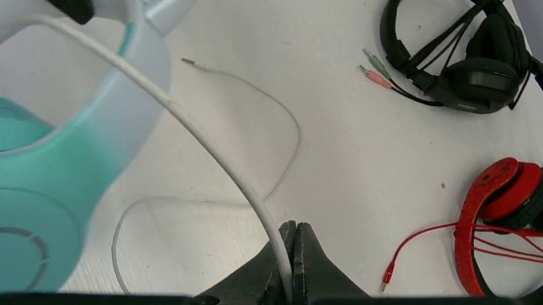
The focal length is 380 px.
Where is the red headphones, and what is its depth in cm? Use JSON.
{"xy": [527, 199], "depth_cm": 40.4}
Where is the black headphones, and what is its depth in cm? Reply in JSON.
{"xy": [480, 84], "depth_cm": 42.3}
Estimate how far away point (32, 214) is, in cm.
12.0
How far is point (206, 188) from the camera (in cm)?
39.4
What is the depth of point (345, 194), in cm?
43.6
